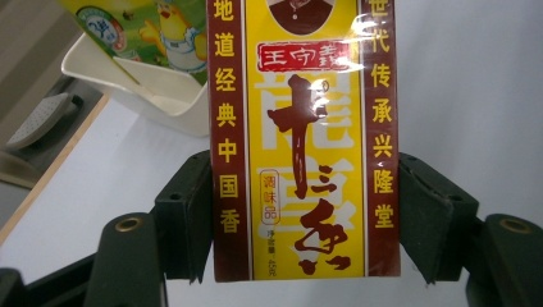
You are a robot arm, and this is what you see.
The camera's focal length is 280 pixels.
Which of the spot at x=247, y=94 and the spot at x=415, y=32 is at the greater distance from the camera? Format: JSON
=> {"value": "spot at x=415, y=32"}
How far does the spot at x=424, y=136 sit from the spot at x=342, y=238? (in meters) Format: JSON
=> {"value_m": 0.151}
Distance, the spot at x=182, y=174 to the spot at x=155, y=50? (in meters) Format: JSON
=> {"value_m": 0.217}
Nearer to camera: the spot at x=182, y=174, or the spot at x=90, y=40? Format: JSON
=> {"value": "spot at x=182, y=174"}
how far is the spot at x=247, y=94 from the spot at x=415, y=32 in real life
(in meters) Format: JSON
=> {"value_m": 0.222}
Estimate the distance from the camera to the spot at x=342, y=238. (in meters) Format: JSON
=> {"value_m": 0.076}
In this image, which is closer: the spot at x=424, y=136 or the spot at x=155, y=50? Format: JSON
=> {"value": "spot at x=424, y=136"}
